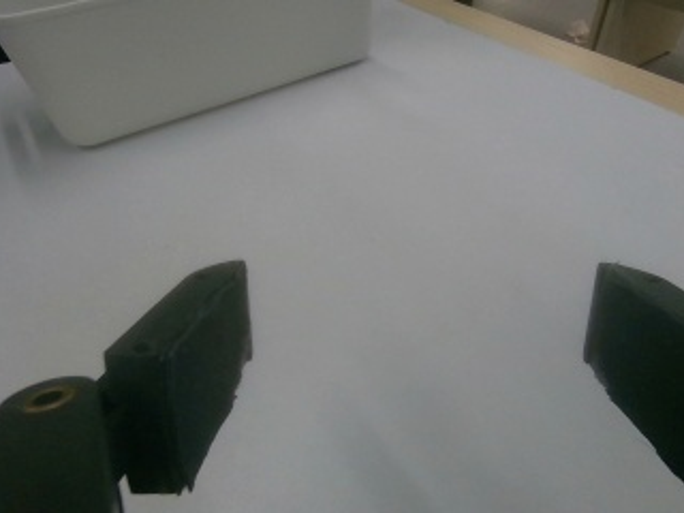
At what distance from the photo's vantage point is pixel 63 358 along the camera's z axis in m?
0.23

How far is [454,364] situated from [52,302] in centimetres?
20.6

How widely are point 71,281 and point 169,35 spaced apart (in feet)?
0.59

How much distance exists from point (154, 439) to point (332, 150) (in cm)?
28.1

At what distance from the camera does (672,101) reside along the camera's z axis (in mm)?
383

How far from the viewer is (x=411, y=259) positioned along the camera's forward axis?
0.823 feet

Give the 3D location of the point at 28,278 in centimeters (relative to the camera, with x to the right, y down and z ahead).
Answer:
(-17.0, 1.2, 26.5)

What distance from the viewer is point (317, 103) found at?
37.7cm

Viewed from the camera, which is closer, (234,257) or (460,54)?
(234,257)

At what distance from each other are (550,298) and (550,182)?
0.316 feet

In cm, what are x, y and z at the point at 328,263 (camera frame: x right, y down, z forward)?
(-0.7, 0.4, 25.4)

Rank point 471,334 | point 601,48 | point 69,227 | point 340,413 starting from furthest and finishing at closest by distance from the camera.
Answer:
1. point 601,48
2. point 69,227
3. point 471,334
4. point 340,413

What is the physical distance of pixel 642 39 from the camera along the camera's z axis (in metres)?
1.75

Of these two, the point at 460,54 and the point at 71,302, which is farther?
the point at 460,54

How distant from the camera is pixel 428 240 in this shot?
259mm

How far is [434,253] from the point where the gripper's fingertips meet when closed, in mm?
145

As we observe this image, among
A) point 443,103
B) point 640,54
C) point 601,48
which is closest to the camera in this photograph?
point 443,103

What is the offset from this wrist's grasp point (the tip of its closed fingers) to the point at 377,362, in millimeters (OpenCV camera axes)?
(-1, 41, 98)

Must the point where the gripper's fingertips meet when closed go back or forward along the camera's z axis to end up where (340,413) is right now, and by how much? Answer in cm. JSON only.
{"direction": "forward", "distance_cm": 8.3}

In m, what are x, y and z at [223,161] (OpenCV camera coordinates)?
(-0.081, -0.066, 0.328)

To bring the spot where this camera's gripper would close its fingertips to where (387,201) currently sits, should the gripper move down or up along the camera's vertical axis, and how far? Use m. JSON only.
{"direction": "up", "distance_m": 0.040}

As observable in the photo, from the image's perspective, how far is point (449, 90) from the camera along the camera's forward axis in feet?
1.24

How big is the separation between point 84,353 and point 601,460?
9.01 inches

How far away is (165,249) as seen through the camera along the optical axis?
271 mm

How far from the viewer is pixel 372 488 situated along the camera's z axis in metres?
0.17

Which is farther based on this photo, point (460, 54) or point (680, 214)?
point (460, 54)

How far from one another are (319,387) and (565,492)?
10.4cm
